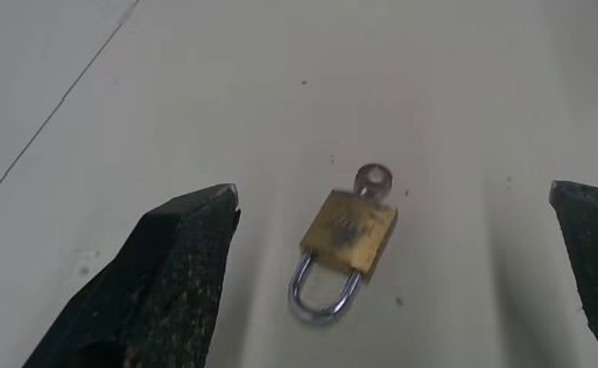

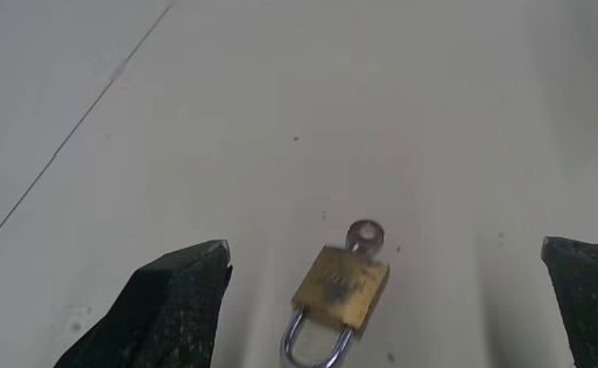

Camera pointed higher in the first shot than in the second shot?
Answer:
no
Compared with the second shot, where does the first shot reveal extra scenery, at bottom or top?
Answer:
bottom
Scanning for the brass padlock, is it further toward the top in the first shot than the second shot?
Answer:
yes
